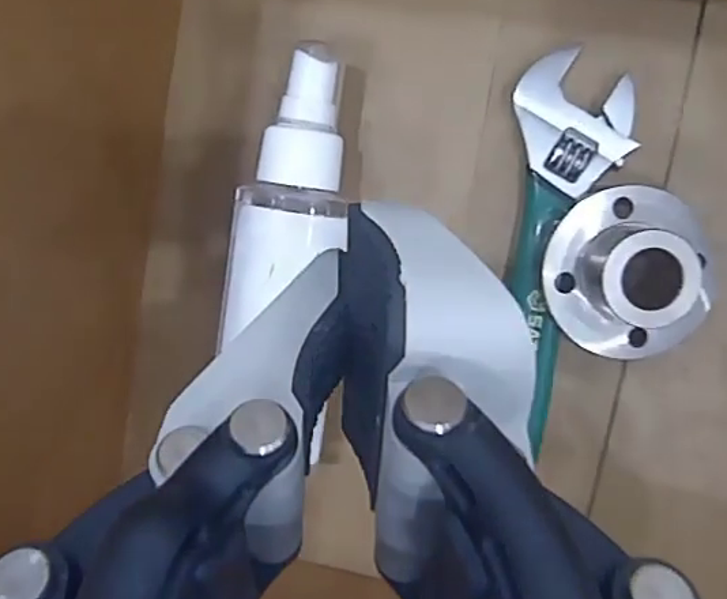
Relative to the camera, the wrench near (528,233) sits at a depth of 223 mm.
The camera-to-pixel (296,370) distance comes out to 101 mm.
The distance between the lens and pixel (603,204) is 209 mm.
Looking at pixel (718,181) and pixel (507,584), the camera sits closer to pixel (507,584).
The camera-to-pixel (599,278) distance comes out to 200 mm.
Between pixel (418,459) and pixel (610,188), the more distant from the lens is pixel (610,188).
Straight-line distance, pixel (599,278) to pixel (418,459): 134 mm.
